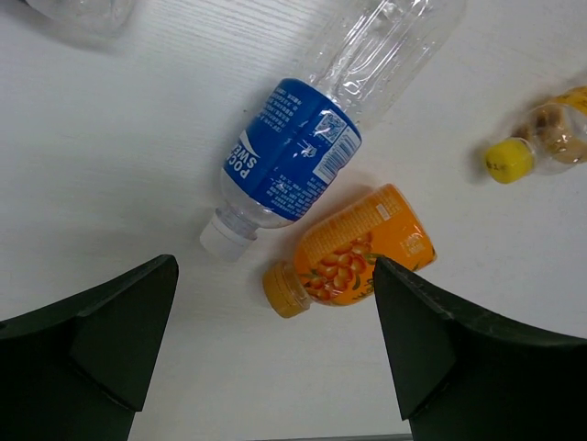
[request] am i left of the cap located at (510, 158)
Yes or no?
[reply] Yes.
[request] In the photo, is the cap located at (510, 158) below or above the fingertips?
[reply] Above.
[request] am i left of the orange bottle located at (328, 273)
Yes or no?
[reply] Yes.
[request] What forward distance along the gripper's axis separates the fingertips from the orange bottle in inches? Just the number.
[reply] 1.6
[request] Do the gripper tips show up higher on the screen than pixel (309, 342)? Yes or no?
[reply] Yes.
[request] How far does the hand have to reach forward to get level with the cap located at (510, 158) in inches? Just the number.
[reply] 5.1
